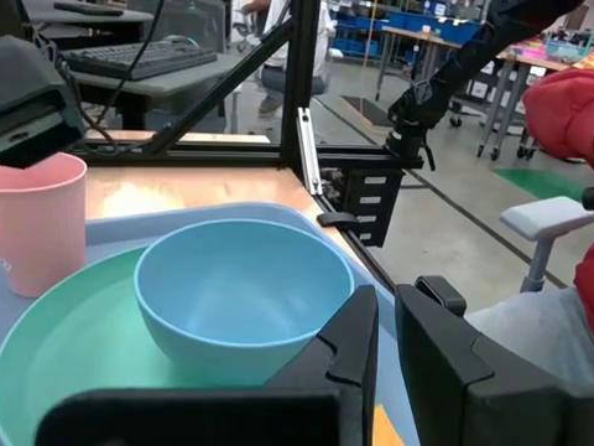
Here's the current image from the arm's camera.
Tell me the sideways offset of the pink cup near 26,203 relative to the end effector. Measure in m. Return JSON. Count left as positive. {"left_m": 0.244}
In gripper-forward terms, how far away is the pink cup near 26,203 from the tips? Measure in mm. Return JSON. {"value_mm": 181}
